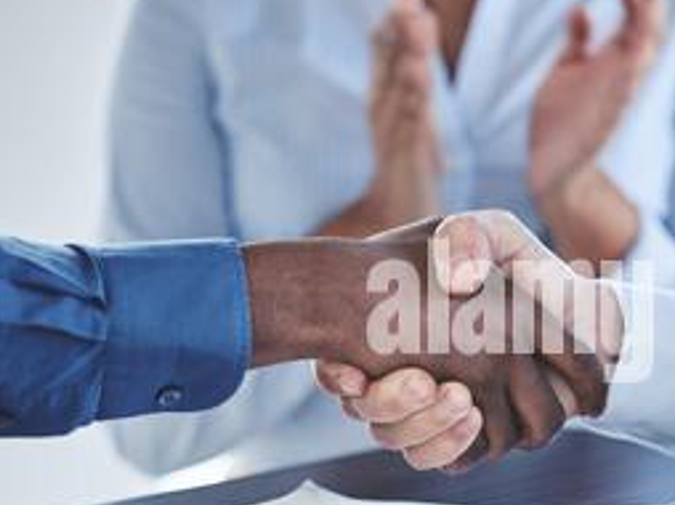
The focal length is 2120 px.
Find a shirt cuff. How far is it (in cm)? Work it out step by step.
Position in the image: (174, 325)
Opposite edges: (155, 410), (190, 243)
Size in pixels = sqrt((190 - 155)^2 + (410 - 243)^2) = 171 px
Physical size ≈ 9.5 cm
Depth = focal length * physical size / size in pixels = 2120 * 9.5 / 171 = 117.8 cm
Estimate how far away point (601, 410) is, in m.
1.287
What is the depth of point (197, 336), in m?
1.178
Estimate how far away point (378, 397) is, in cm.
126.0
